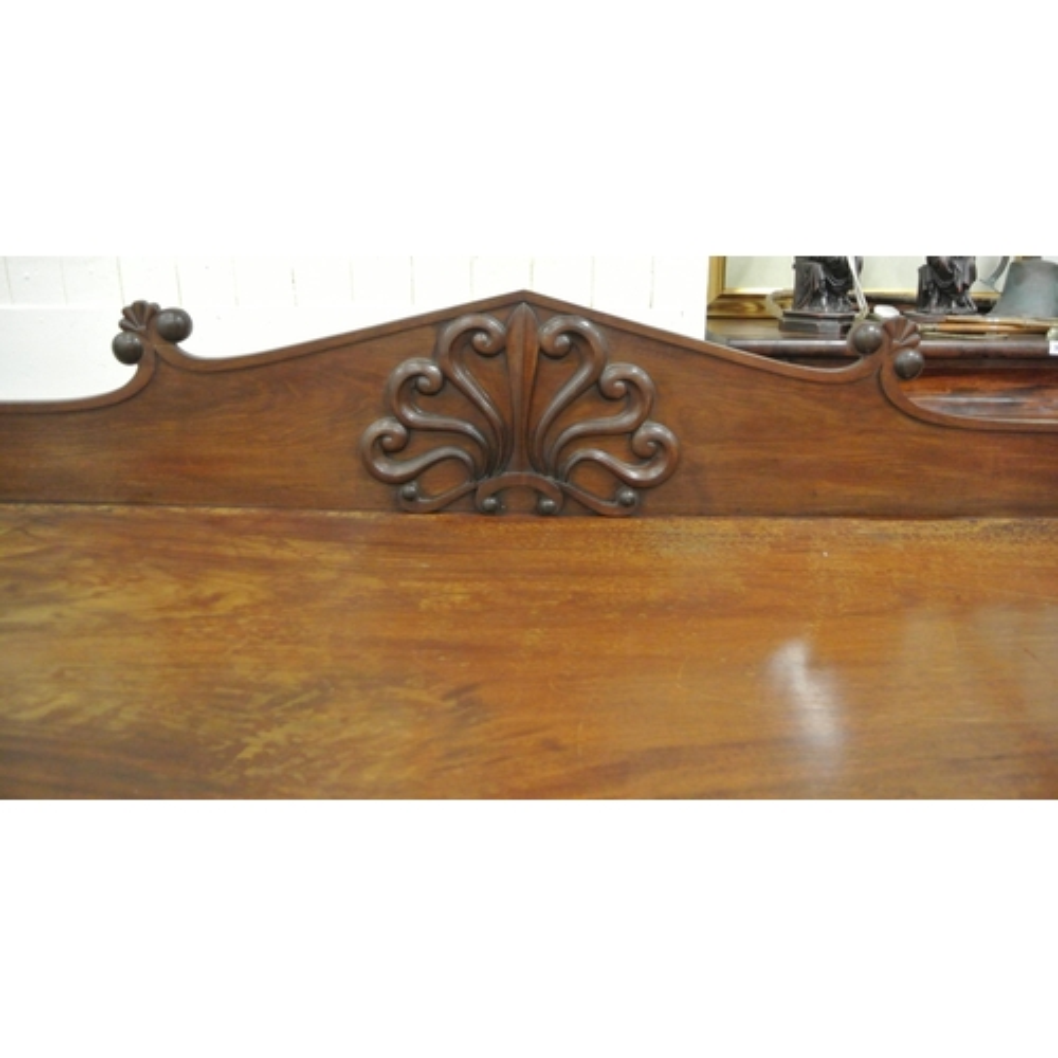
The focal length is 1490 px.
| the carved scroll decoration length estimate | 0.3 metres. |
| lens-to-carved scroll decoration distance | 1.7 metres. |
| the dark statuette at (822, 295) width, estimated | 0.1 metres. |
